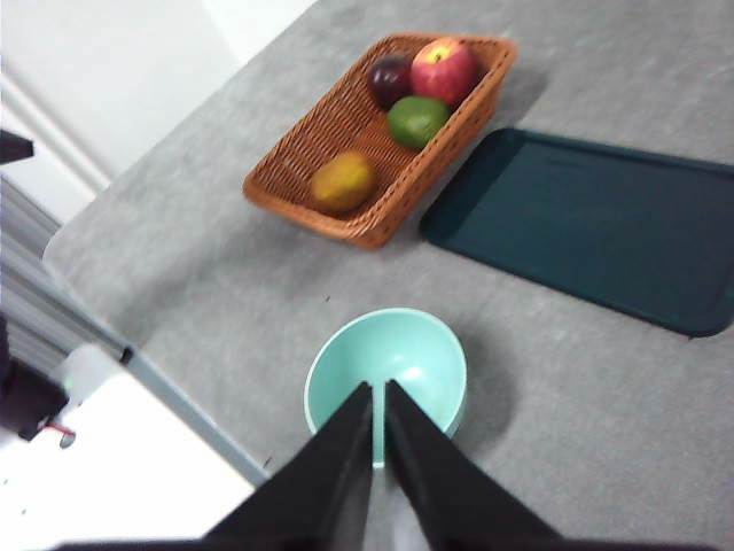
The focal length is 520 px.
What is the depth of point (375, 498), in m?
0.37
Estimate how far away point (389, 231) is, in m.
0.51
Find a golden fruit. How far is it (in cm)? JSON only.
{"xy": [341, 180], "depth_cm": 52.3}
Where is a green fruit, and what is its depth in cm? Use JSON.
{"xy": [416, 117], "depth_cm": 53.1}
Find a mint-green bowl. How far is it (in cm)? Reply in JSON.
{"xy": [404, 346], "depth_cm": 41.4}
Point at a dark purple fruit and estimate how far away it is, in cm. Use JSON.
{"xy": [390, 80], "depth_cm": 57.5}
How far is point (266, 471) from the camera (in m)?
0.42
